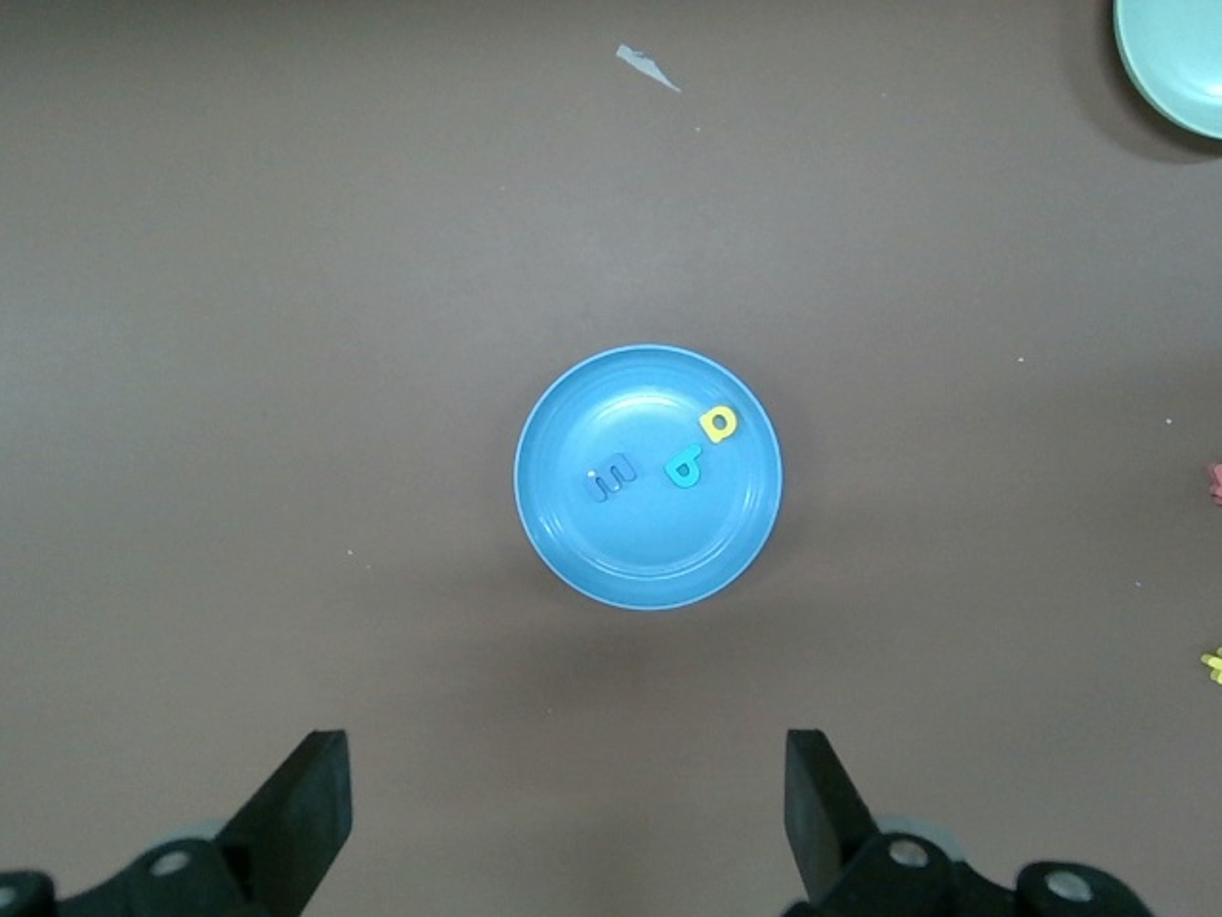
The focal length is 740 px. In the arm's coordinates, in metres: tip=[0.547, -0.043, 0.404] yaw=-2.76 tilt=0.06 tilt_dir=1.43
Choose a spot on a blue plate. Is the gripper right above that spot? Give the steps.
Blue plate: at (646, 469)
Where the gripper would land: (619, 474)
Offset right in the image: about 0.020 m
Offset up in the image: about 0.003 m
Image right, in the arm's axes = (cos(yaw), sin(yaw)) = (cos(-2.76), sin(-2.76)) = (-0.928, -0.372)
Image up, in the arm's axes = (-sin(yaw), cos(yaw)) = (0.372, -0.928)
Move = offset right * image right + offset up * image up = 0.020 * (-0.928, -0.372) + 0.003 * (0.372, -0.928) = (-0.017, -0.010) m
Target = tip + move = (0.547, -0.043) + (-0.017, -0.010) = (0.530, -0.053) m
Distance to move = sqrt((-0.017)^2 + (-0.010)^2) = 0.01972 m
Lined up (within 0.02 m)? 0.01972 < 0.02, so yes
